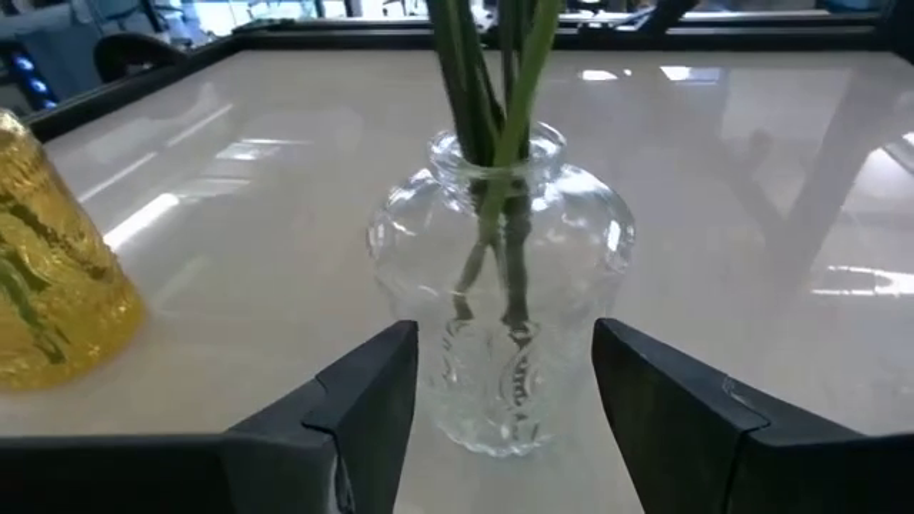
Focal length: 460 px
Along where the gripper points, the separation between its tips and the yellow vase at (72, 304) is 7 cm.
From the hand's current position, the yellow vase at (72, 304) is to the left.
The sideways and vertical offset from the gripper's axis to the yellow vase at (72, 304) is 16 cm left and 2 cm down.
